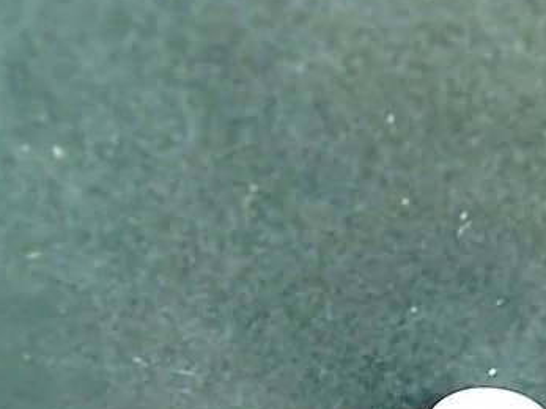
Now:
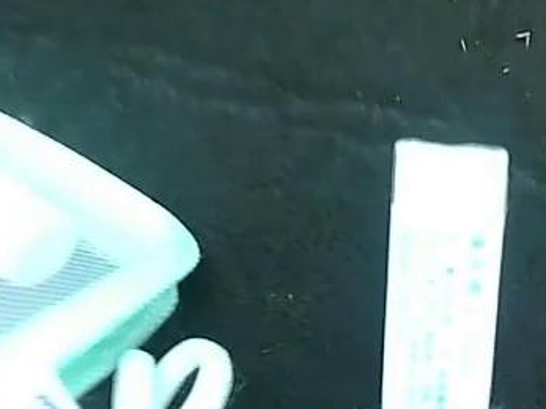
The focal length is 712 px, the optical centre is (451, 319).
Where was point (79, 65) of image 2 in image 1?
out of view
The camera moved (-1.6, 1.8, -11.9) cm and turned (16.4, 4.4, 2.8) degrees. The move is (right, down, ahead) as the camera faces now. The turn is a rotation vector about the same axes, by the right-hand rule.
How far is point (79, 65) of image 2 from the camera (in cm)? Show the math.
Match in image 1: out of view, so can't triangulate
Estimated depth: about 21.4 cm
